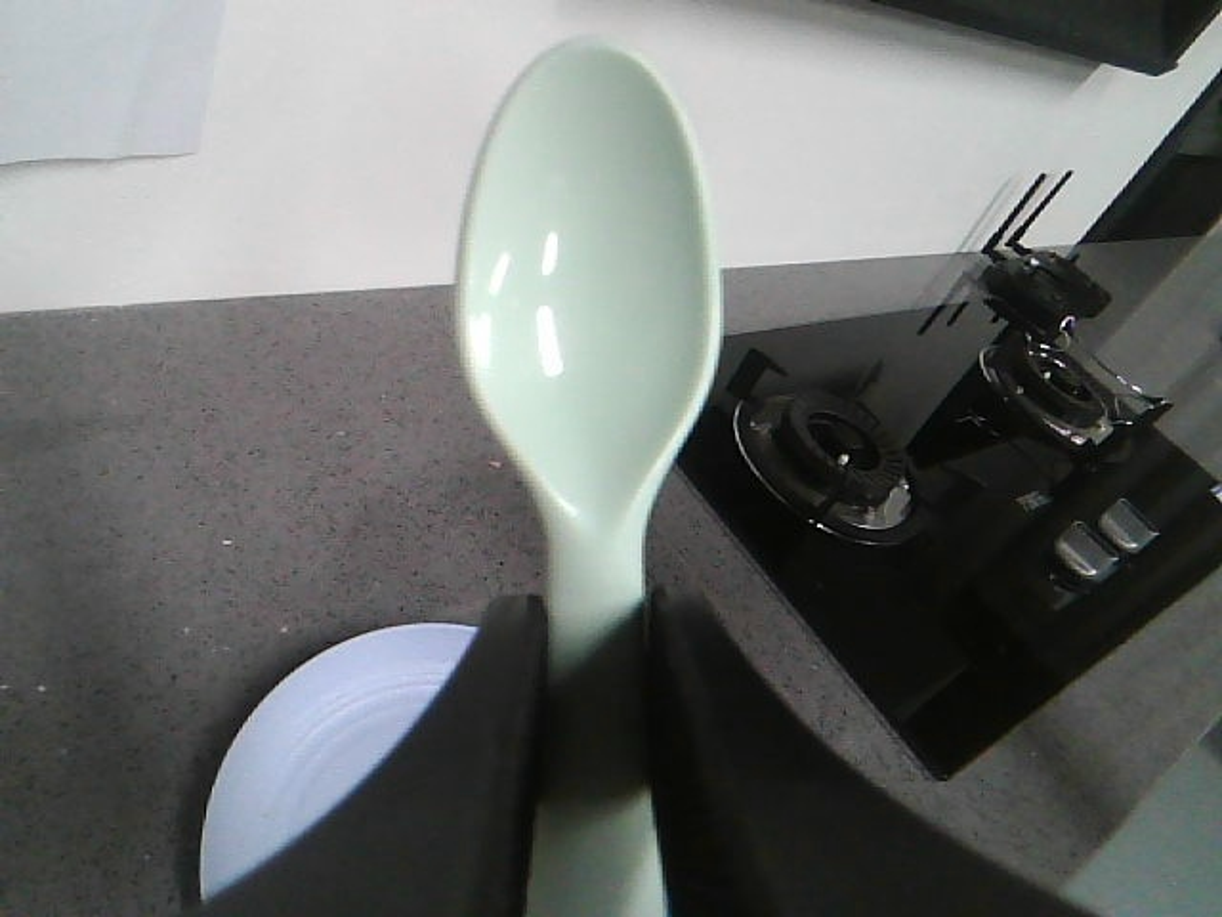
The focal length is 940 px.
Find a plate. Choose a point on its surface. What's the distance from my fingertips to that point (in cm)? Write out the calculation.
Where the fingertips would meet: pixel (597, 647), depth ≈ 12.0 cm
Plate: pixel (325, 726), depth ≈ 44.5 cm
Forward = object depth − fingertip depth = 44.5 − 12.0 = 32.5 cm
Right of the fingertips ≈ -12.7 cm
Down from the fingertips ≈ 11.8 cm
Straight-line distance = √(forward² + right² + down²) = √(32.5² + (-12.7)² + 11.8²) = 36.8 cm
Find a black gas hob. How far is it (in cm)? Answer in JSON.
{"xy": [927, 530], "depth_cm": 78.2}
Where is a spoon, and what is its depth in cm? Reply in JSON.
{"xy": [587, 276], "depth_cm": 13.8}
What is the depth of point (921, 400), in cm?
95.1
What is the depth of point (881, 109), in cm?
96.9
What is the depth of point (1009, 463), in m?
0.924
